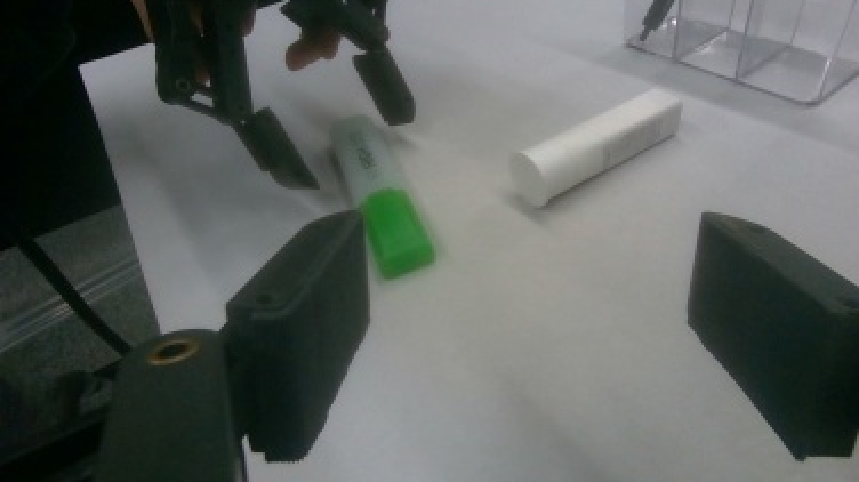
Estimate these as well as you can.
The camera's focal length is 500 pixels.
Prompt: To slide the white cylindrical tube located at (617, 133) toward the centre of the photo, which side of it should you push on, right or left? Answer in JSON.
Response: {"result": "right"}

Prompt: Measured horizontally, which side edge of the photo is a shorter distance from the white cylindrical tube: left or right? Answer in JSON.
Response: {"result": "right"}

